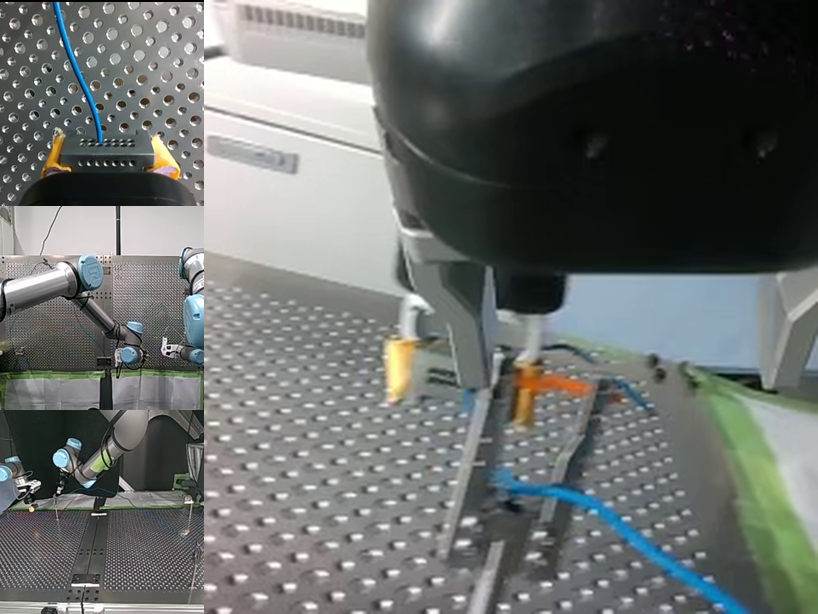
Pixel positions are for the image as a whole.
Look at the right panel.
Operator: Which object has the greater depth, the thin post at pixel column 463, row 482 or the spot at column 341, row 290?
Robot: It's the spot at column 341, row 290.
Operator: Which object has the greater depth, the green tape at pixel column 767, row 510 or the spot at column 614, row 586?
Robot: It's the green tape at pixel column 767, row 510.
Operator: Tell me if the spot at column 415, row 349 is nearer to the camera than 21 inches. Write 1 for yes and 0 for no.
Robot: 1
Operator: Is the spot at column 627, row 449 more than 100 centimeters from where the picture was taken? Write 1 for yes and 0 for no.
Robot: 0
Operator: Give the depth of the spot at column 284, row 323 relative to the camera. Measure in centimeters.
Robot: Its depth is about 56.9 centimeters.
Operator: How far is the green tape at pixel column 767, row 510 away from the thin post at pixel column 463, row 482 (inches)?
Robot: About 13.4 inches.
